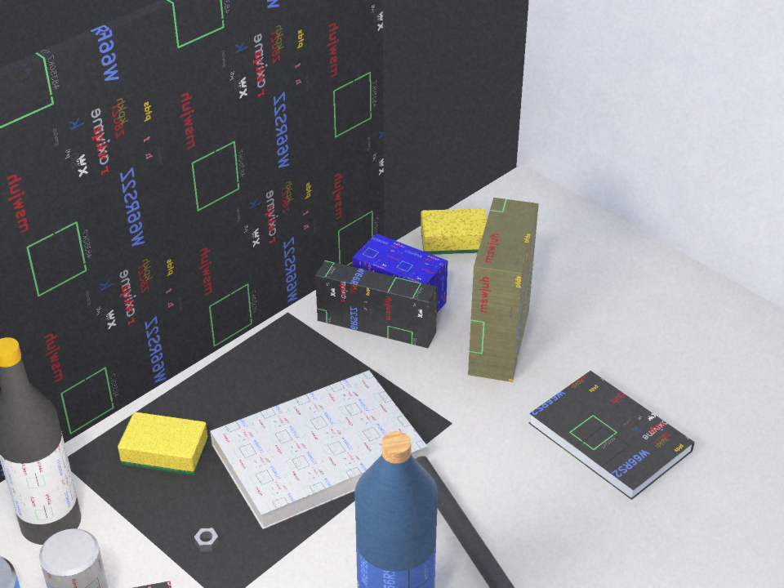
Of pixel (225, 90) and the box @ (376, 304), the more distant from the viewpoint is pixel (225, 90).
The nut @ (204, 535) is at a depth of 1.64 meters.
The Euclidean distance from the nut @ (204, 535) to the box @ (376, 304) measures 0.43 meters.
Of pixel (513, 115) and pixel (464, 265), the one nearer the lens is pixel (464, 265).
